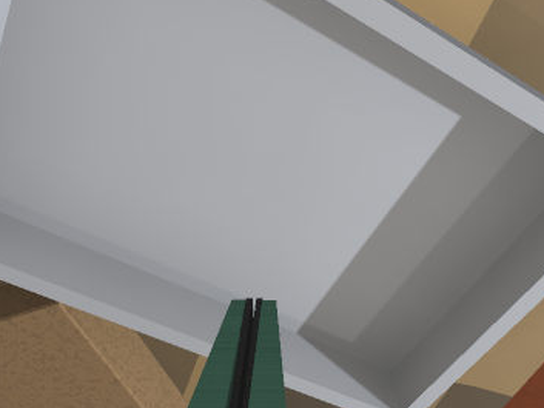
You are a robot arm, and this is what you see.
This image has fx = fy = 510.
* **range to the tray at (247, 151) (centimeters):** 19.2
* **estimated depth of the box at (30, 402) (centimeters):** 23.2
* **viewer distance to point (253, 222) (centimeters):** 20.8
